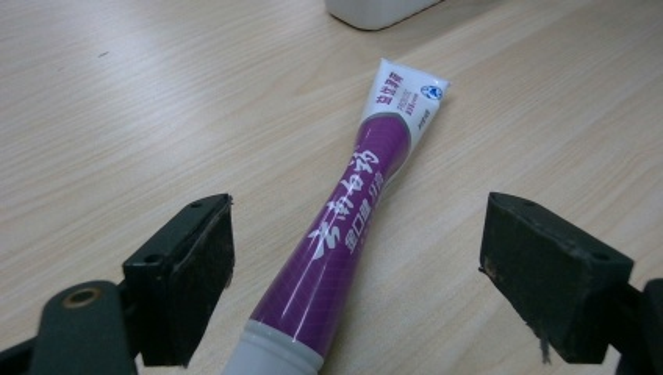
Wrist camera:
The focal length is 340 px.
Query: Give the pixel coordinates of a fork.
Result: The camera can't see the fork from here.
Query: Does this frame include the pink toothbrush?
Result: No.
Query: Can you see a purple toothpaste tube?
Result: Yes.
